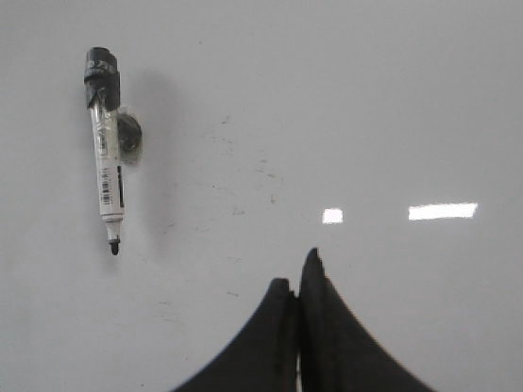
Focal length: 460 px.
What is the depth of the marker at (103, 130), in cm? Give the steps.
Real size ≈ 13.3 cm
Endpoints: (100, 47), (107, 241)
Size in the image = √((107 − 100)² + (241 − 47)²) = 194 px
Depth = focal length × real size ÷ size in the image = 460 × 13.3 ÷ 194 = 31.5 cm
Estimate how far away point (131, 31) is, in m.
0.34
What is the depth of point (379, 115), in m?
0.34
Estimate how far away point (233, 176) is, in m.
0.33
